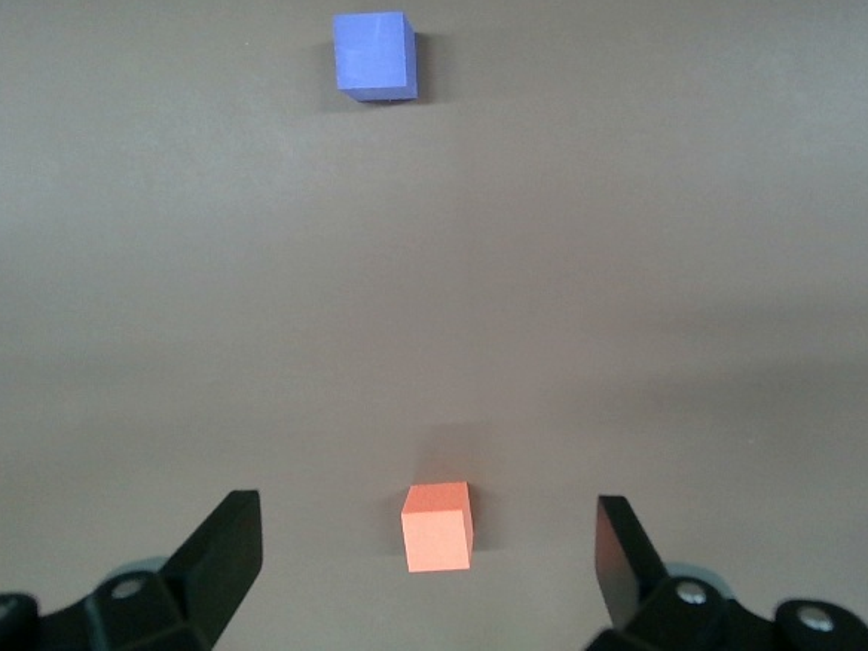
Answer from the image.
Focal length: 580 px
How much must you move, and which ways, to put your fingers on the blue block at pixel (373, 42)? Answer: To bring the fingertips to the blue block at pixel (373, 42), the gripper must move 68 mm to the left, 233 mm up and 343 mm forward.
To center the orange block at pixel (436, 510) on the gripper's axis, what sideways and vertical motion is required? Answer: To center the orange block at pixel (436, 510) on the tool axis, the gripper moves 20 mm to the left and 192 mm down.
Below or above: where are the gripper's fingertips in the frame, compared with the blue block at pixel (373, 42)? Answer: In the frame, the gripper's fingertips are below the blue block at pixel (373, 42).
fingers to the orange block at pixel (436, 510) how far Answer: Distance from the fingertips to the orange block at pixel (436, 510): 420 mm.
